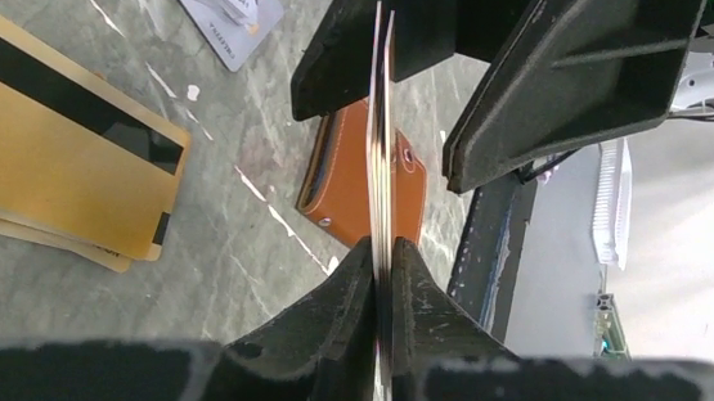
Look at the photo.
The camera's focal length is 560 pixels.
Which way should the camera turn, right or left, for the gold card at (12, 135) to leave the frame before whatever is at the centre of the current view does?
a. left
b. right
b

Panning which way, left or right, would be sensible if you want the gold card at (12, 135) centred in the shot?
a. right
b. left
b

